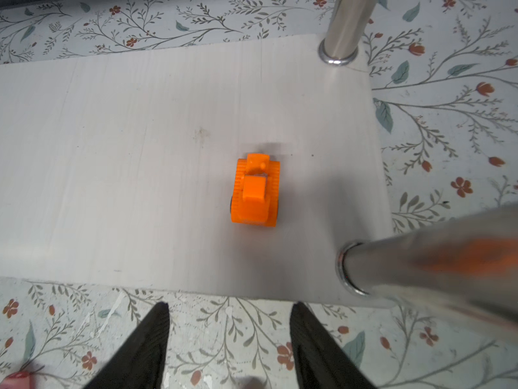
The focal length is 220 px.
Measured across, the orange car at pixel column 257, row 174 comes to 28 mm.
The span of the orange car at pixel column 257, row 174 along its longest direction is 41 mm.
